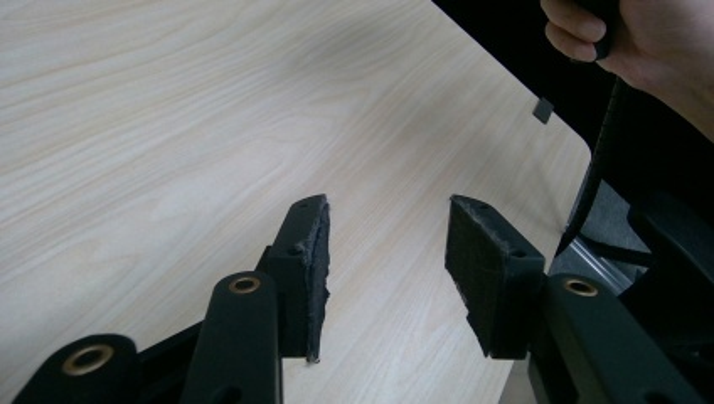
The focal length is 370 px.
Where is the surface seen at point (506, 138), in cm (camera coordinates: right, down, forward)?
(16.1, -6.9, 39.6)

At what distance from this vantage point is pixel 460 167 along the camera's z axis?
346 mm

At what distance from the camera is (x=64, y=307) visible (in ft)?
0.606

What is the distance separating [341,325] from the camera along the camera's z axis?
235 mm

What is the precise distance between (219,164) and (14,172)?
0.109 meters

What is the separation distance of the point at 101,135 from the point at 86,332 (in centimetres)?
12.1

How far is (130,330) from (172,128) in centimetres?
13.4

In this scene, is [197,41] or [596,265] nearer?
[197,41]

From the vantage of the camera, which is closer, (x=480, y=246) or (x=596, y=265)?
(x=480, y=246)

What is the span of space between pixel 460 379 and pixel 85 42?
352 millimetres

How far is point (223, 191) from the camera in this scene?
245mm

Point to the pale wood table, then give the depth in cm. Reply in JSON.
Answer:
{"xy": [170, 127], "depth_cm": 25.2}

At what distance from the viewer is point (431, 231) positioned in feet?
0.981

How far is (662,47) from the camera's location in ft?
0.744

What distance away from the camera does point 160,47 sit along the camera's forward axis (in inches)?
10.96

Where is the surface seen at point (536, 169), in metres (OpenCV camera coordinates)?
(0.192, -0.035, 0.392)

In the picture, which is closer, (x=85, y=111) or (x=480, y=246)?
(x=480, y=246)

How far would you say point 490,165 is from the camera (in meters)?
0.365
